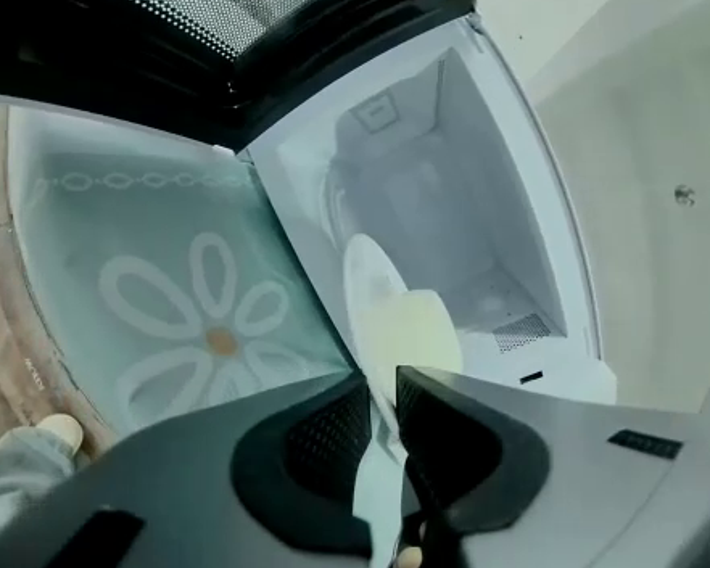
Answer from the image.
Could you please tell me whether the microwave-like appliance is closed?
No, it is open and its inside can be seen.

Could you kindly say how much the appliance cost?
Sorry, the photo can't tell that.

Where along the depth axis is point (293, 292), counting from the camera (cm)? Roughly is fine. Just the number.
23

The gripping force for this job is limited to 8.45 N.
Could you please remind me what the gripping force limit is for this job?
The gripping force limit is 8.45 N.

What is the direct line distance between point (290, 322) and point (314, 351) (cm)? Roughly is fine. Just the number.
4

Is the teal flowered cloth located at (179, 316) or point (290, 322) the nearer one?
teal flowered cloth located at (179, 316)

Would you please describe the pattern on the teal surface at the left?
It has a large flower with pale looped petals and an orange centre, plus a chain of small ovals.

Tell me if point (290, 345) is beyond 40 cm from the camera.
No.

